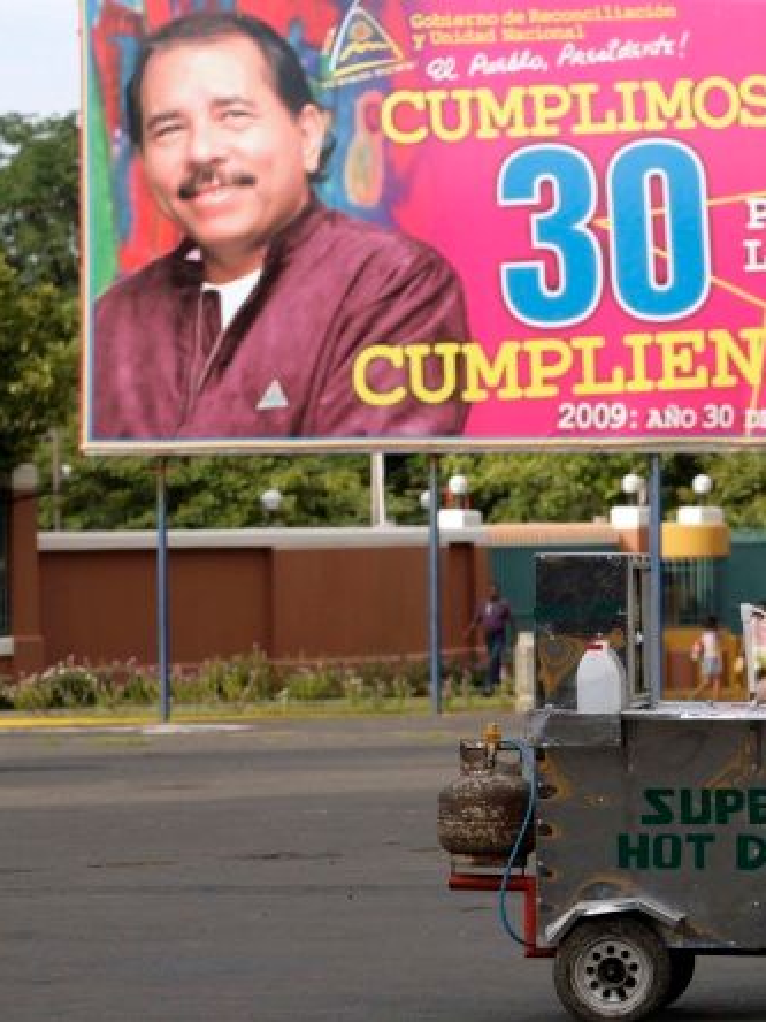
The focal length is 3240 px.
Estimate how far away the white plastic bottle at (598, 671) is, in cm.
1135.2
